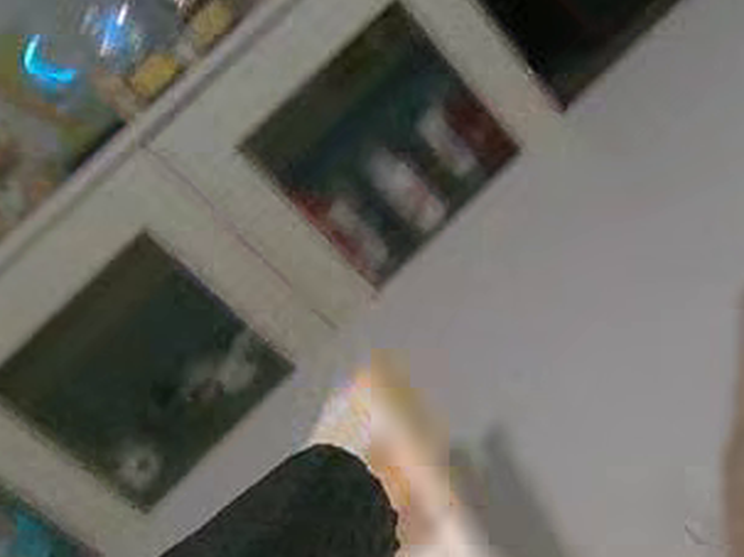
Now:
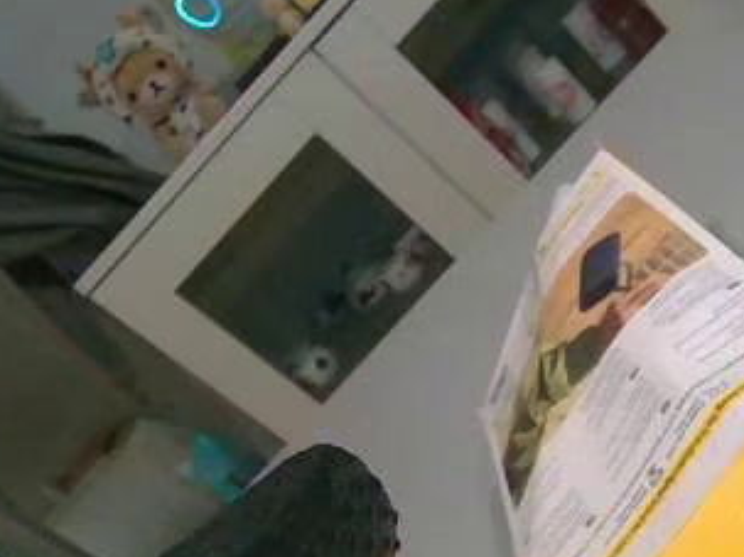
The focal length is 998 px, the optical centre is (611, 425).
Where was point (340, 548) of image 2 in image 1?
on the gripper
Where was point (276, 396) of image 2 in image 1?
[91, 499]
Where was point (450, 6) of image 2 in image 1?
[297, 106]
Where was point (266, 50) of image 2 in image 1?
[100, 134]
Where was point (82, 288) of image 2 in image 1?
out of view
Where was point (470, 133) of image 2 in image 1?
[314, 236]
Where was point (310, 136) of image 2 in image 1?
[138, 230]
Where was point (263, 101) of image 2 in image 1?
[89, 193]
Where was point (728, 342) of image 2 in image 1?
out of view
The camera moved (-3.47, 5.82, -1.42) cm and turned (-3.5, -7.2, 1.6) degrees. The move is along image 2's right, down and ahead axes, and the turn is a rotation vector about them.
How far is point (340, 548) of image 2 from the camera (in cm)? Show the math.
Match in image 1: it moves with the camera, so can't triangulate
Depth by eye ≈ 8.9 cm
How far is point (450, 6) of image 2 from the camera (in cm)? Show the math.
Match in image 1: (297, 106)
Lens distortion: small
Corrected for the turn = (297, 106) rotated by (3.5, 7.2, -1.6) degrees = (416, 56)
Shift in y = 56 - 6 = 50 px
Pixels from centre = 56 - 425 = -369 px
Depth = (focal length × move down - pixels from centre × move ahead) / shift = (998 × 5.82 - (-369) × (-1.42)) / 50 = (5808.36 - 523.98) / 50 = 5284.38 / 50 = 105.7 cm
